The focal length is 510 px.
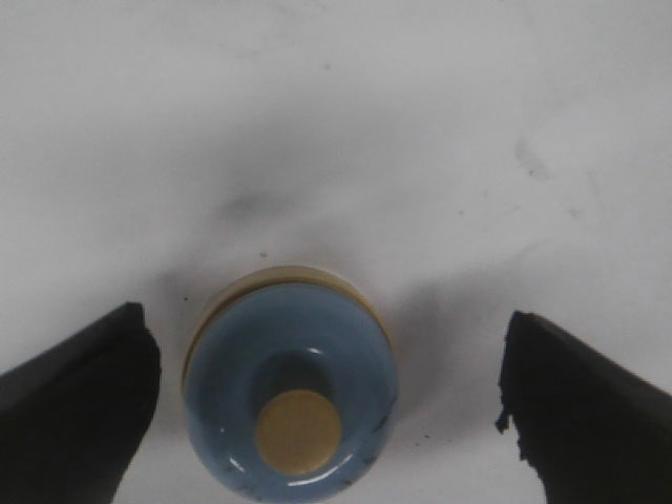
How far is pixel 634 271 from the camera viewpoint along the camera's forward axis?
0.585 feet

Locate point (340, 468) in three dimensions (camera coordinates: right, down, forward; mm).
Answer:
(1, 59, 128)

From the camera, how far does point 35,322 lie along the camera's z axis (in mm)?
150

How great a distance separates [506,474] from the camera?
0.174 m

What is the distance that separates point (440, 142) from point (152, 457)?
0.433ft

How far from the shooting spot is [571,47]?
0.565 ft

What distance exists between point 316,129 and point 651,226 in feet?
0.393

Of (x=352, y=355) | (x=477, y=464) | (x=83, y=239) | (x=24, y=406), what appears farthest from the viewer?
(x=477, y=464)

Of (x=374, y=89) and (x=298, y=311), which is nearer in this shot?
(x=298, y=311)

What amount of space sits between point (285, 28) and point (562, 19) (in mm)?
92

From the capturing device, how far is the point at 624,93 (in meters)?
0.175

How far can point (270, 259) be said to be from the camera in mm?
160

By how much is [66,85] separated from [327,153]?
0.078m

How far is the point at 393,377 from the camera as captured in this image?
0.140m

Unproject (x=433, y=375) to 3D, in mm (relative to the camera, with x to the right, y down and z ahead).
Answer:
(31, 48, 169)

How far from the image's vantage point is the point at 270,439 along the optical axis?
11.8 centimetres

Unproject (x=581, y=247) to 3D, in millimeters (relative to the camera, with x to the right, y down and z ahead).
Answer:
(82, 6, 175)

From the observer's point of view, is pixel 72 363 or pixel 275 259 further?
pixel 275 259

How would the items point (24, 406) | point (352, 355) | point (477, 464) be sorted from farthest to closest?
point (477, 464)
point (352, 355)
point (24, 406)

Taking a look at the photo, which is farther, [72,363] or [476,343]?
[476,343]

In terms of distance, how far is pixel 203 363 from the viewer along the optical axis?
127mm

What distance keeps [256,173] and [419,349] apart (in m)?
0.077

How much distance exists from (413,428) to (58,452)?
11.8 cm
